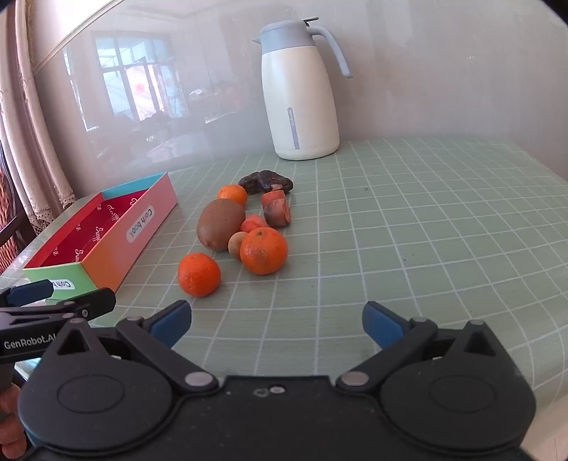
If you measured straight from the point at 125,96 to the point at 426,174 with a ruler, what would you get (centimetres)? That's roughly 70.5 cm.
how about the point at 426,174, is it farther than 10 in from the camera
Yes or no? yes
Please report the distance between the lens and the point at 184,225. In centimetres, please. I'd say 34.9 cm.
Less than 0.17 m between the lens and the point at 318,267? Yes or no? no
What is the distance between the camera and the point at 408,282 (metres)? Depth: 0.190 m.
